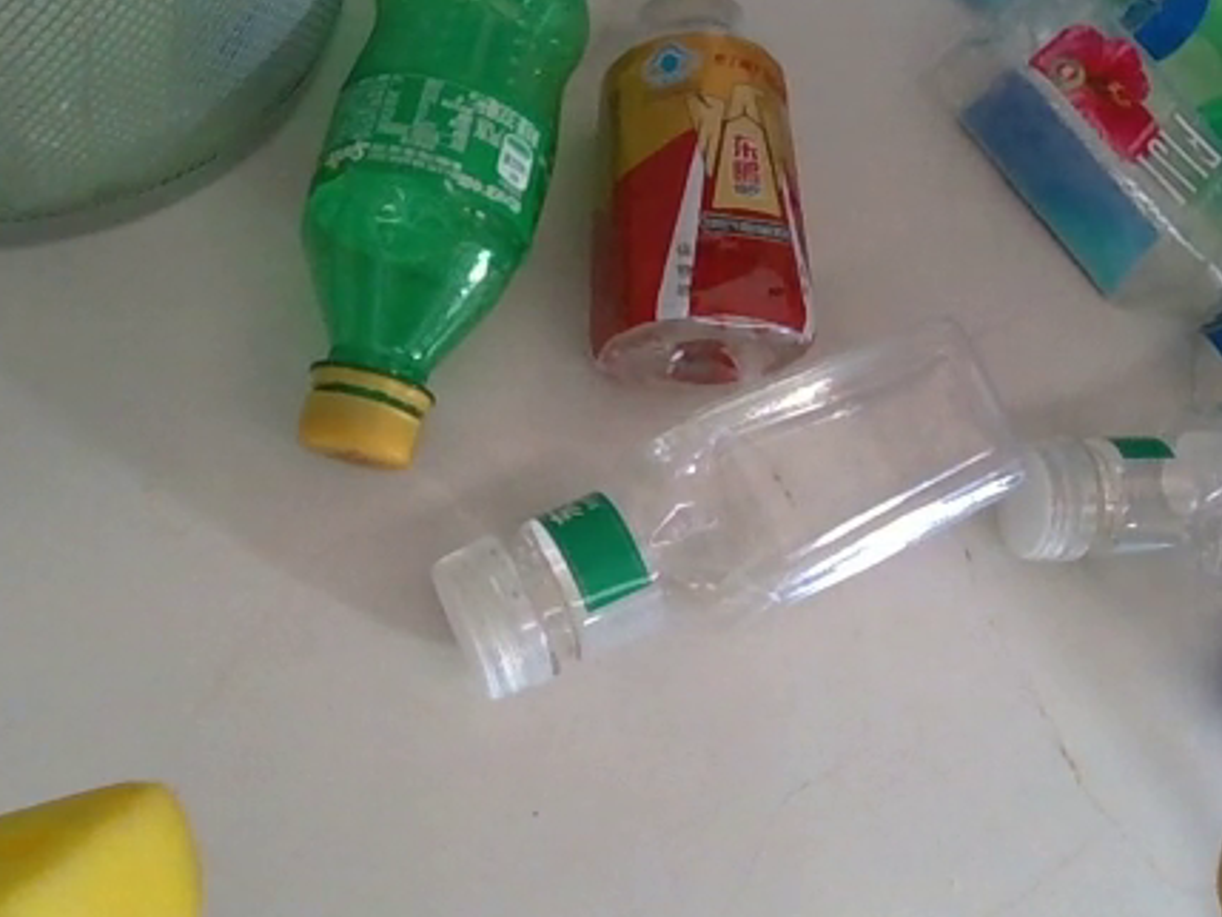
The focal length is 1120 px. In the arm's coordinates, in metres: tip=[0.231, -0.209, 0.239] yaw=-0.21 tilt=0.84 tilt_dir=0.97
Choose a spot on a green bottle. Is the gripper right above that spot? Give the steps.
Green bottle: at (431, 143)
Where the gripper would land: (375, 805)
Error right in the picture ≈ -0.006 m (measured in the arm's xy plane; from this camera angle, the point appears right of the landing spot)
Error up in the picture ≈ 0.157 m
Picture right, in the arm's axes = (cos(yaw), sin(yaw)) = (cos(-0.21), sin(-0.21)) = (0.978, -0.208)
Picture up, in the arm's axes = (-sin(yaw), cos(yaw)) = (0.208, 0.978)
Move = error right × picture right + error up × picture up = -0.006 × (0.978, -0.208) + 0.157 × (0.208, 0.978) = (0.027, 0.155) m
Target = tip + move = (0.231, -0.209) + (0.027, 0.155) = (0.258, -0.054) m
Length of the move = √(0.027² + 0.155²) = 0.157 m
Lined up (within 0.02 m)? 0.157 ≥ 0.02, so no
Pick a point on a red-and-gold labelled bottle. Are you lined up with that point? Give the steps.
Red-and-gold labelled bottle: at (696, 197)
Where the gripper would land: (375, 805)
Error right in the picture ≈ 0.067 m
Error up in the picture ≈ 0.157 m
Picture right, in the arm's axes = (cos(yaw), sin(yaw)) = (cos(-0.21), sin(-0.21)) = (0.978, -0.208)
Picture up, in the arm's axes = (-sin(yaw), cos(yaw)) = (0.208, 0.978)
Move = error right × picture right + error up × picture up = 0.067 × (0.978, -0.208) + 0.157 × (0.208, 0.978) = (0.098, 0.140) m
Target = tip + move = (0.231, -0.209) + (0.098, 0.140) = (0.329, -0.069) m
Length of the move = √(0.098² + 0.140²) = 0.171 m
Lined up (within 0.02 m)? 0.171 ≥ 0.02, so no
